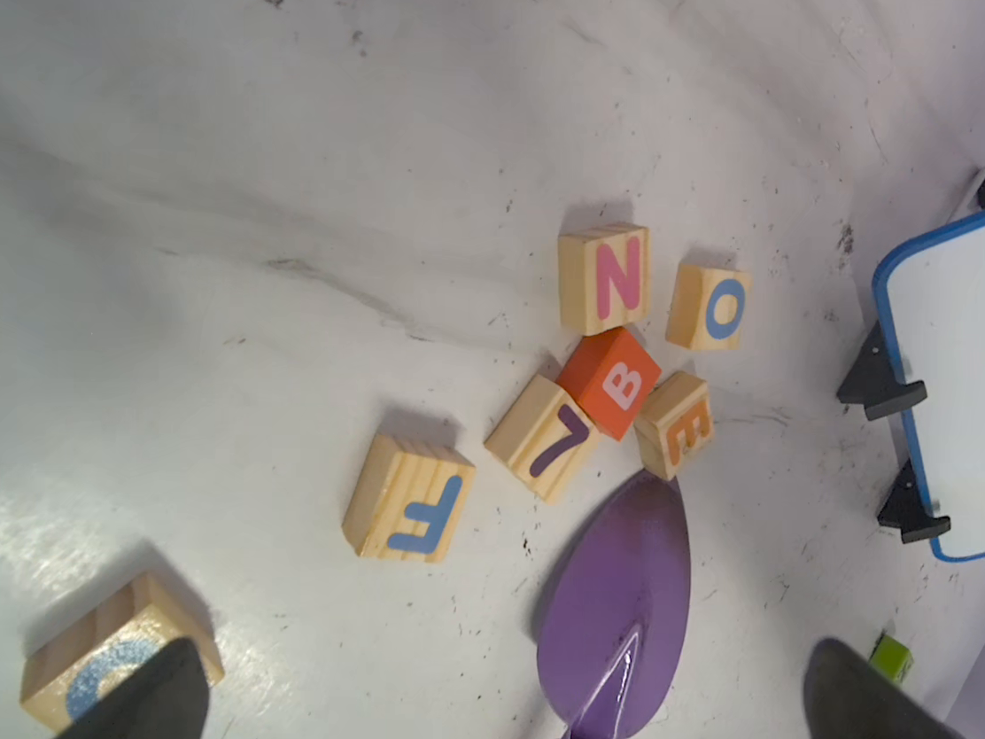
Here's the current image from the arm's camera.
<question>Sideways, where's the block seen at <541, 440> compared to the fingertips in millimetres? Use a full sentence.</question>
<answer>The lateral shift required before the jaws line up with the block seen at <541, 440> is 9 mm right.</answer>
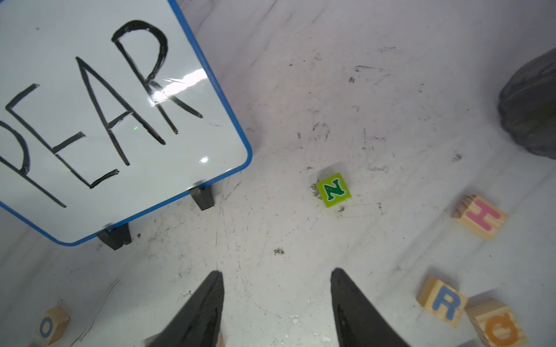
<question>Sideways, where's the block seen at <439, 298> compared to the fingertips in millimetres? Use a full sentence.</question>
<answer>The lateral shift required before the jaws line up with the block seen at <439, 298> is 158 mm right.</answer>
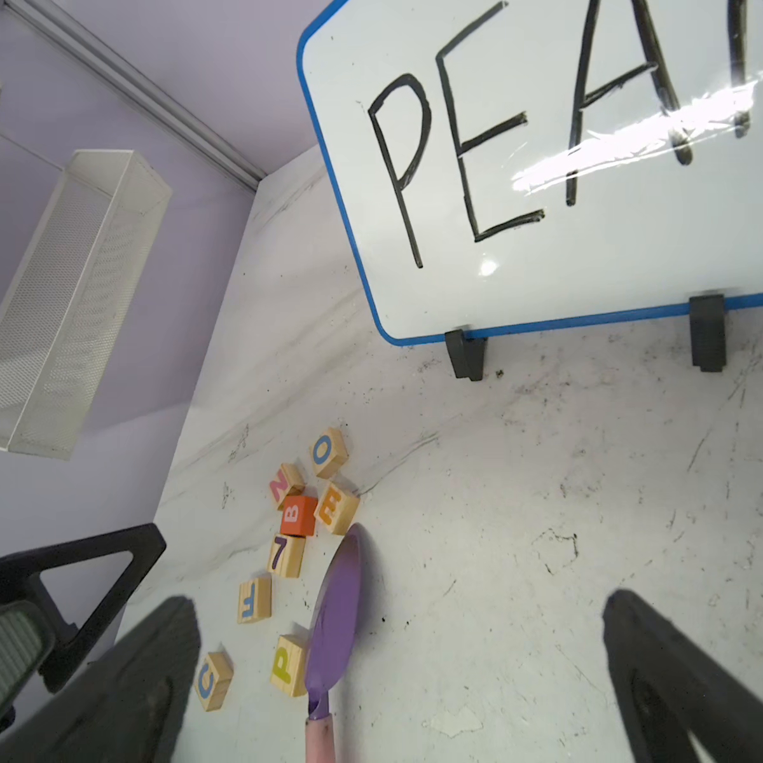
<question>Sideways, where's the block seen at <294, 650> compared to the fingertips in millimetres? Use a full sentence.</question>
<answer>The lateral shift required before the jaws line up with the block seen at <294, 650> is 77 mm left.</answer>
